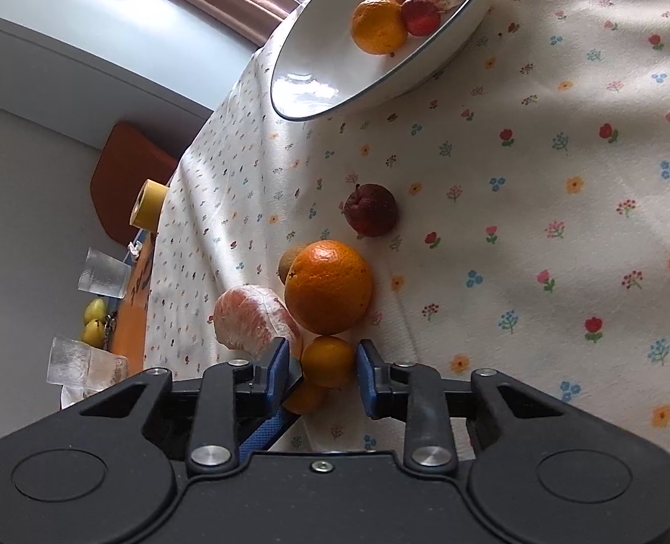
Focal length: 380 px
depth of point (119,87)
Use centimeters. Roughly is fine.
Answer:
83 cm
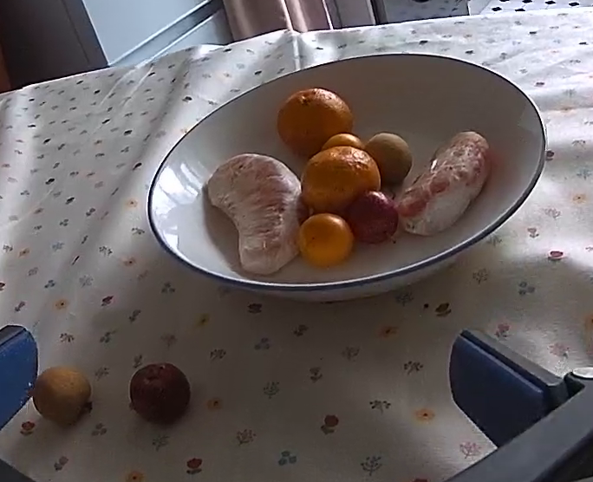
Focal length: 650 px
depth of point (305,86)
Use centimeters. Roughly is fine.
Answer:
40 cm
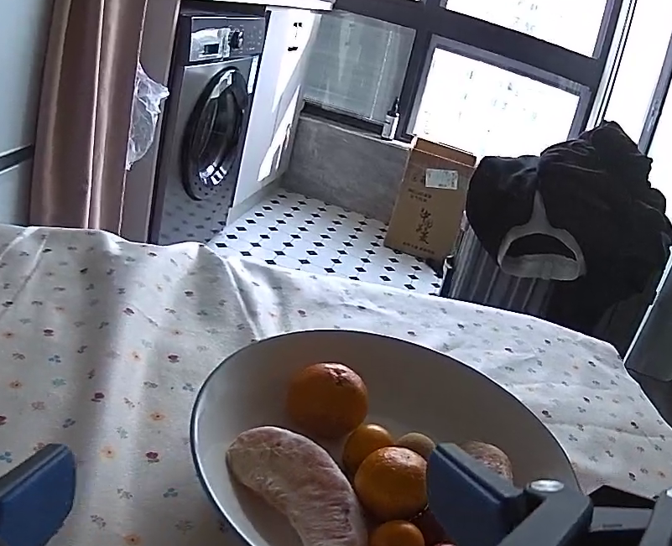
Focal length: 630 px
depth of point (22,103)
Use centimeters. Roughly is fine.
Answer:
102 cm
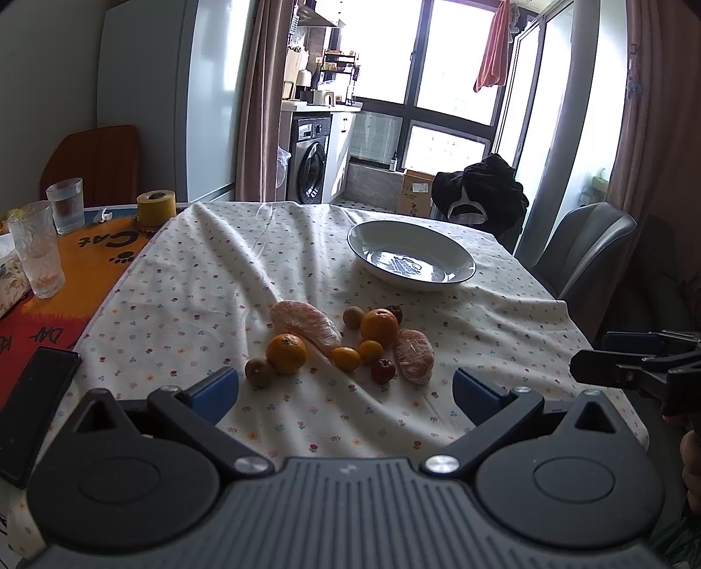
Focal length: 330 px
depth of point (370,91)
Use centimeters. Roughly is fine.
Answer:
260 cm
